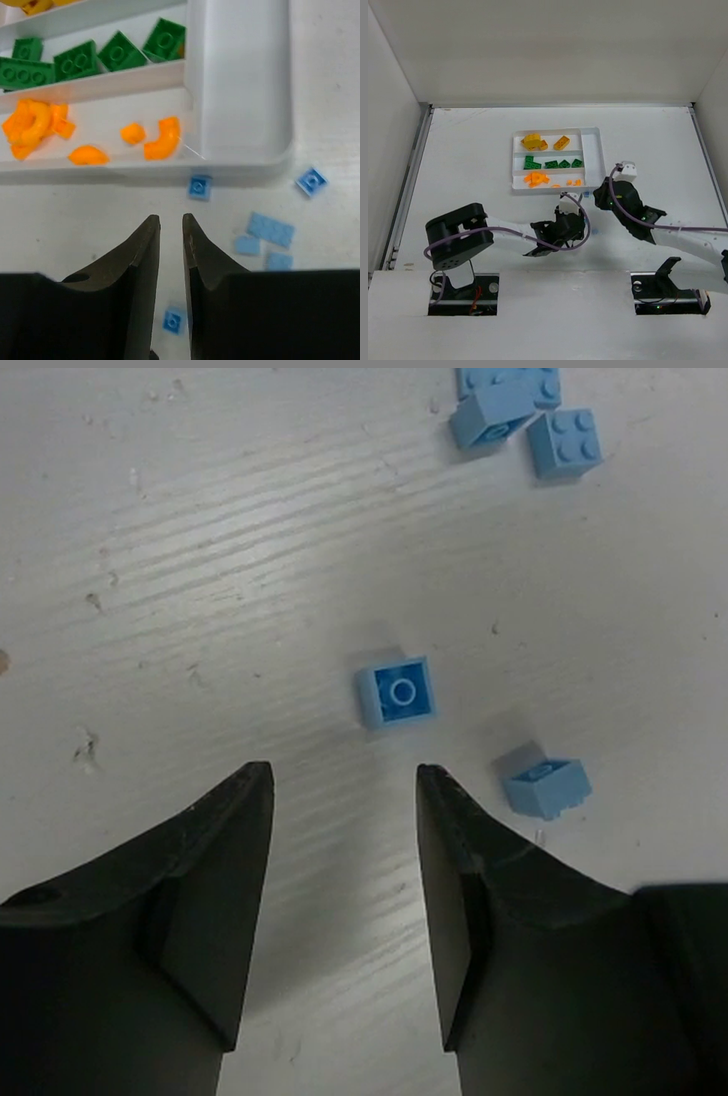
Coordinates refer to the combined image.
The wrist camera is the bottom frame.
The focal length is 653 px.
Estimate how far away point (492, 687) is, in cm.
18.0
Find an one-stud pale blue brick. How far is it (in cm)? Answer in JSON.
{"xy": [400, 692], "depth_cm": 16.5}
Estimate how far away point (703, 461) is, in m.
0.208
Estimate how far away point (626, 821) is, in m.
0.191
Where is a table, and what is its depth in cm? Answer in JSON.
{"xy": [142, 548], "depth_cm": 15.4}
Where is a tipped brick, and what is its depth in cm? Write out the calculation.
Pixel: (545, 782)
Endpoints: (510, 807), (583, 772)
Apparent span = sqrt((583 - 510)^2 + (807 - 772)^2) = 81 px
Actual span: about 2.2 cm
Distance from the camera = focal length * actual span / apparent span = 653 * 2.2 / 81 = 17.7 cm
